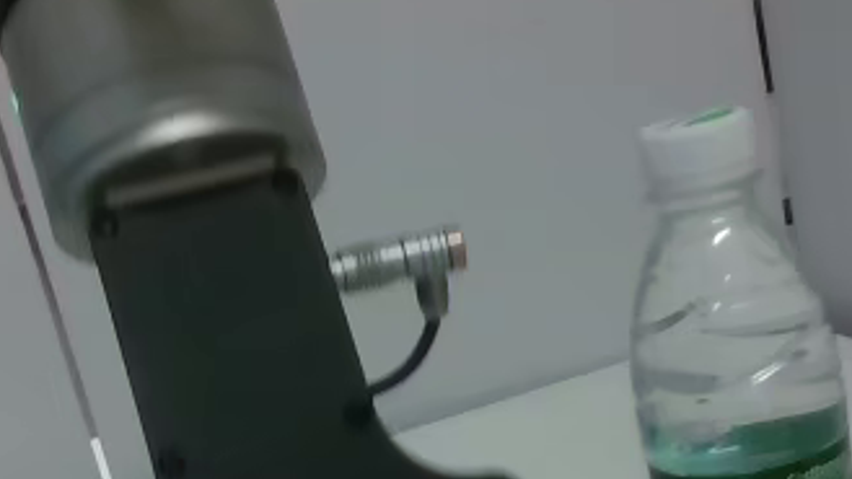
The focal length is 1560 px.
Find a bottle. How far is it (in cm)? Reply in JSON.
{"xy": [739, 392], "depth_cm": 43.7}
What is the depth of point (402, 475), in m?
0.282
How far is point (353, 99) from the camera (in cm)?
80.2
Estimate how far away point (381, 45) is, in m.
0.799
